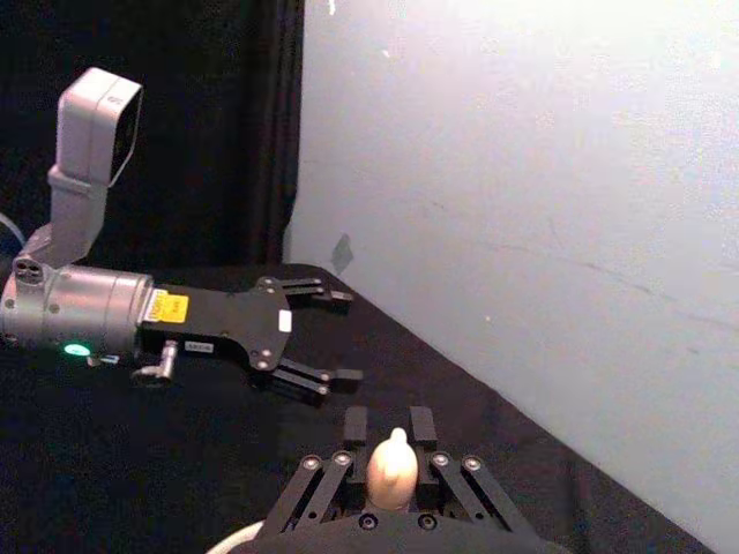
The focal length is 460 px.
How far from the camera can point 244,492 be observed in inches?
13.87

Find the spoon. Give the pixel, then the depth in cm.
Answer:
(393,471), 13.3 cm

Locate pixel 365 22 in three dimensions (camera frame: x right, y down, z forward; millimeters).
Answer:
(-2, -395, 699)

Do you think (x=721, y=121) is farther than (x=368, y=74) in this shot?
No

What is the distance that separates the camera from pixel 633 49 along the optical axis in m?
0.384

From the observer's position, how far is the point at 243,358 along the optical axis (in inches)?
11.89

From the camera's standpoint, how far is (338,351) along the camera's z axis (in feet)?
1.875

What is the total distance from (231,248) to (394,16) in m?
0.556

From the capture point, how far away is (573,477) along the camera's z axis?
1.337 feet

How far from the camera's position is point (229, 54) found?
2.763 feet

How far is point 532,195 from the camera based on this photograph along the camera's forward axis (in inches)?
18.74

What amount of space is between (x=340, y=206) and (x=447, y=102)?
29.2 centimetres

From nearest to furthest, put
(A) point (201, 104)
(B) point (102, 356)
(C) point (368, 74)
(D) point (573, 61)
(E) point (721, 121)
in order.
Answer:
(B) point (102, 356) < (E) point (721, 121) < (D) point (573, 61) < (C) point (368, 74) < (A) point (201, 104)

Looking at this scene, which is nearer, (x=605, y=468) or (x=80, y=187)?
(x=80, y=187)

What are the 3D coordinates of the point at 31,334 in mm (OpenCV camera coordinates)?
(-199, 34, 268)

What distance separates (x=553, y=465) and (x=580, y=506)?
46 millimetres

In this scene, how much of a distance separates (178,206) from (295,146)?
0.846 ft

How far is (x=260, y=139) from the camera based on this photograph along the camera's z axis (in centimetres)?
87.9
